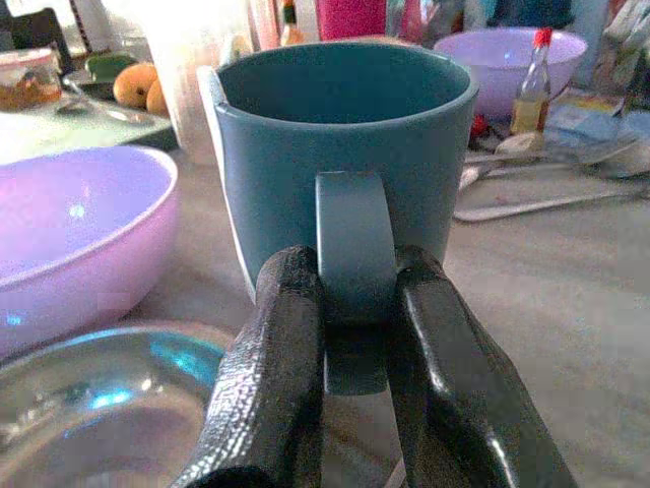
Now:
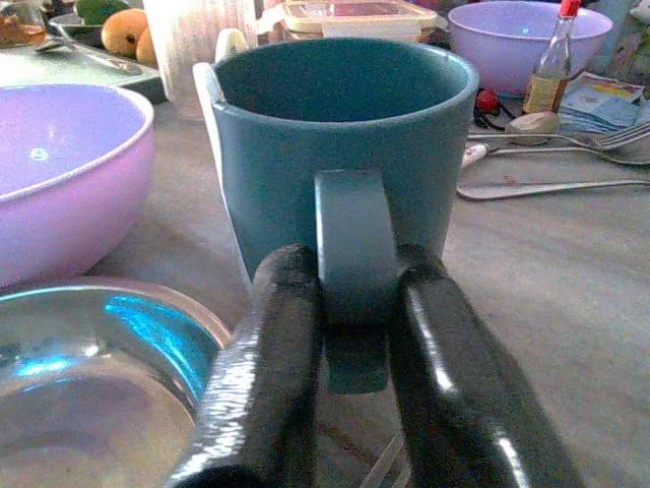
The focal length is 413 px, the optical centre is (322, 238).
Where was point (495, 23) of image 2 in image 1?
[478, 51]
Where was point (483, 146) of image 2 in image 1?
[475, 170]
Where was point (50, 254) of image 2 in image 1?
[98, 303]
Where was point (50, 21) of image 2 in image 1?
[64, 79]
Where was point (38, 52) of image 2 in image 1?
[58, 112]
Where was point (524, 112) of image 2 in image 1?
[512, 133]
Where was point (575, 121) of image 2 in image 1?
[560, 138]
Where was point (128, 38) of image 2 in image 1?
[138, 90]
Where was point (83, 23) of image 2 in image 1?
[95, 79]
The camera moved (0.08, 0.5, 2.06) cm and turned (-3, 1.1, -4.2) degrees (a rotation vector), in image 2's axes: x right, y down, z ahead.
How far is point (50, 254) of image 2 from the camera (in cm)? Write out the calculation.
Same point in image 1: (98, 303)
Lens distortion: small
Without the rotation = (98, 303) rotated by (3, -1.1, 4.2) degrees = (86, 265)
Disparity in x = 86 − 50 = 36 px
Pixels from centre = 86 − 322 = -236 px
Depth = (focal length × move right − pixels from centre × move ahead) ÷ disparity = (413 × 0.08 − (-236) × 2.06) ÷ 36 = (33.04 − (-486.16)) ÷ 36 = 519.2 ÷ 36 = 14.4 cm
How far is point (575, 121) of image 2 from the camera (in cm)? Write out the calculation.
Same point in image 1: (560, 138)
Lens distortion: small
Without the rotation = (560, 138) rotated by (3, -1.1, 4.2) degrees = (560, 134)
Disparity in x = 560 − 575 = -15 px
Pixels from centre = 560 − 322 = 238 px
Depth = (focal length × move right − pixels from centre × move ahead) ÷ disparity = (413 × 0.08 − 238 × 2.06) ÷ (-15) = (33.04 − 490.28) ÷ (-15) = -457.24 ÷ (-15) = 30.5 cm
